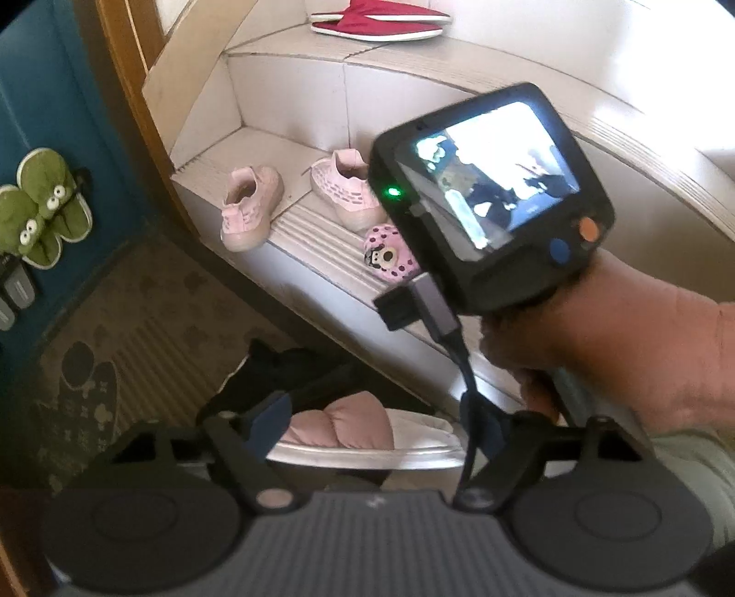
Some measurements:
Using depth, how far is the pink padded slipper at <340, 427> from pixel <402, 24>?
53.4 cm

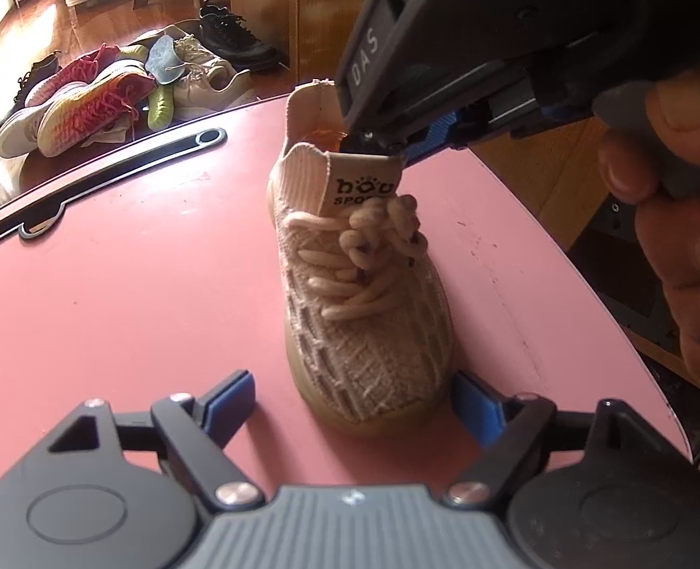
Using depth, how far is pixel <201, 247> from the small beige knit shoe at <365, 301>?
11.3 cm

